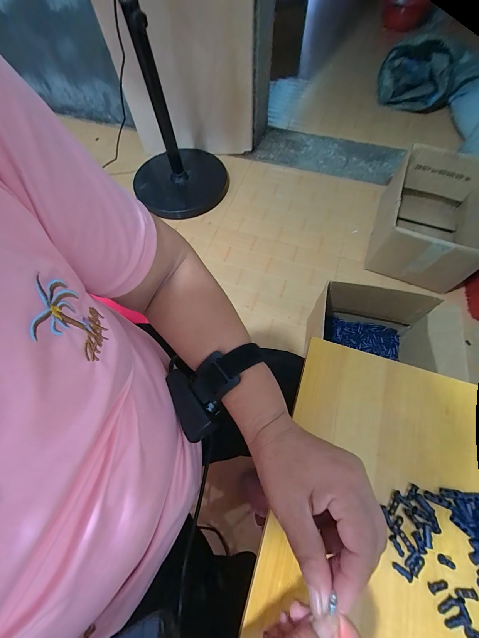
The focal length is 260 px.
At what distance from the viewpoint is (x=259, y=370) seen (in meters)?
0.240

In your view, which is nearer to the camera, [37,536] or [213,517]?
[37,536]

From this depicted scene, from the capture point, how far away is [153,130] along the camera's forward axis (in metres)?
1.039

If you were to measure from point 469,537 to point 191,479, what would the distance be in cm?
27.0

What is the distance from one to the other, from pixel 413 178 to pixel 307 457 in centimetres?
114.2

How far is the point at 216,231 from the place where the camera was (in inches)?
40.64

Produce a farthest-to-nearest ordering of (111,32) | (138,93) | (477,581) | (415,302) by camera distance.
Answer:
1. (138,93)
2. (111,32)
3. (415,302)
4. (477,581)

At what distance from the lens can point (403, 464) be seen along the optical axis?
270mm

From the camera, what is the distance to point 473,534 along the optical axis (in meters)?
0.241

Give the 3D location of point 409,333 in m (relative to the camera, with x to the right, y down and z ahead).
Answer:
(0.490, 0.040, 0.748)

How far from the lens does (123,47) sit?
80.0 centimetres

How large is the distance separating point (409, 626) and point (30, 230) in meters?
0.410

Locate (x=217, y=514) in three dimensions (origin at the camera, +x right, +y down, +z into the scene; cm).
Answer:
(-5.6, 49.8, 66.3)

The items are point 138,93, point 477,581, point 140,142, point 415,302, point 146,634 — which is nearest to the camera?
point 146,634

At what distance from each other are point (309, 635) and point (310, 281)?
89.1cm

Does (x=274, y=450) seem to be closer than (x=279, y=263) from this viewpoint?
Yes

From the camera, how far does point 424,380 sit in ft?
0.982

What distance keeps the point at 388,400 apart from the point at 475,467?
0.330 ft

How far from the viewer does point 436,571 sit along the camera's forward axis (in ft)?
0.767

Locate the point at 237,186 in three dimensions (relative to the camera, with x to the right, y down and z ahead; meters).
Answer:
(-0.009, -0.585, 1.146)

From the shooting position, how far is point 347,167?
3.837ft

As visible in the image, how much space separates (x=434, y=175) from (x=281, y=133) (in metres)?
0.700
